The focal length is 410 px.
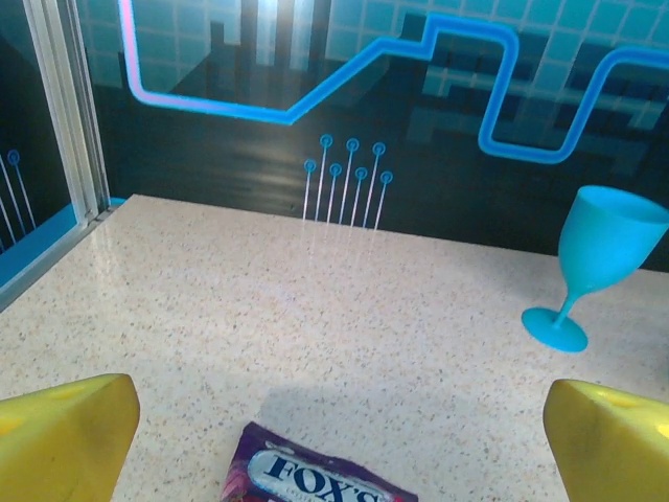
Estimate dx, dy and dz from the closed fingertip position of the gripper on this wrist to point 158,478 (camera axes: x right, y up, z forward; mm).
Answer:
(-125, -126, 190)

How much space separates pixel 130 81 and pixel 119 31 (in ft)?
0.190

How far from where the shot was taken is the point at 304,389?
363 mm

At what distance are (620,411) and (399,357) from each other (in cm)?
34.7

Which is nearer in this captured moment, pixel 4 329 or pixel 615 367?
pixel 4 329

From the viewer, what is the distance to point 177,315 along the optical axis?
41.9 centimetres

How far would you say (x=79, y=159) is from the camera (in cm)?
55.6

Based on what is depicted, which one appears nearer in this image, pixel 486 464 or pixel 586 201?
pixel 486 464

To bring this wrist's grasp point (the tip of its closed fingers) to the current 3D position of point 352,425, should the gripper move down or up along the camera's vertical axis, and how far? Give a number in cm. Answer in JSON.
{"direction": "down", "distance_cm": 11.2}

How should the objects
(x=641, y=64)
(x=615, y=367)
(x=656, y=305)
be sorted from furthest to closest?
(x=656, y=305), (x=641, y=64), (x=615, y=367)

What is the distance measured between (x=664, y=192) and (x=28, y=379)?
785 millimetres

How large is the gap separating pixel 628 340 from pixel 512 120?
1.006ft

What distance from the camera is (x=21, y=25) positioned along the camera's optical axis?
45.5cm

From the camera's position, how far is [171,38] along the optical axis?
1.657 feet

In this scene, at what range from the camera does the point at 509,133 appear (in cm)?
54.4

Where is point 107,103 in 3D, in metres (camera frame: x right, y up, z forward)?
(-0.311, 0.201, 0.551)

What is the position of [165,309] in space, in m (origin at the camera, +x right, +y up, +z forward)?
(-0.176, -0.061, 0.424)

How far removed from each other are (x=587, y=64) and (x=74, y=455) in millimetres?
613

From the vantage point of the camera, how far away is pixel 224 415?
33.1 cm

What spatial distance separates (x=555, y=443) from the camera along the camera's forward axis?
9.0 cm

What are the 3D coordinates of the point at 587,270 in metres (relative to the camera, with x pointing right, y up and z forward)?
(0.256, -0.020, 0.408)

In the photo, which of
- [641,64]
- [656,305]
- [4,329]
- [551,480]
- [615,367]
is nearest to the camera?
[551,480]

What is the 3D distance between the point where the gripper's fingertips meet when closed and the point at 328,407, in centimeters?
27.7

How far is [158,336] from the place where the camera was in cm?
39.1

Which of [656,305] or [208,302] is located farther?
[656,305]

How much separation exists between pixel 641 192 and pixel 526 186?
0.537 feet

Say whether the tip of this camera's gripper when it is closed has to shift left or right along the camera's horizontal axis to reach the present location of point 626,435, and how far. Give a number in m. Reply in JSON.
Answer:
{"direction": "right", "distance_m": 0.048}
